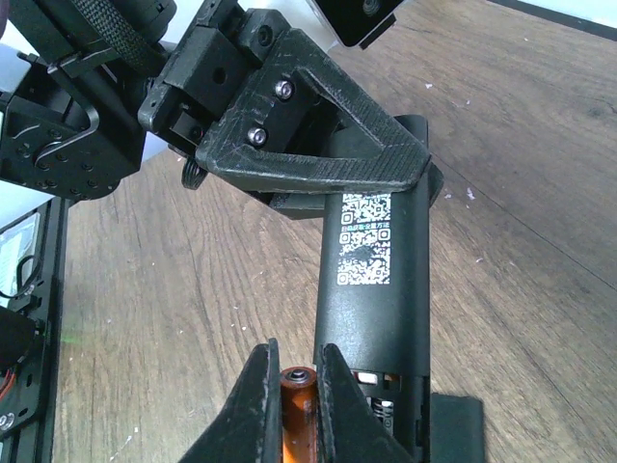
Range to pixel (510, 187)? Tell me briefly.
Looking through the camera, pixel (510, 187) is about 341 mm away.

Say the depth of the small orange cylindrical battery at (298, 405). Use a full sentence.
The picture puts the small orange cylindrical battery at (298, 405) at a depth of 89 mm.

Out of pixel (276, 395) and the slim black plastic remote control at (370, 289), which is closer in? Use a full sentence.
In the comparison between pixel (276, 395) and the slim black plastic remote control at (370, 289), the closer to the camera is pixel (276, 395).

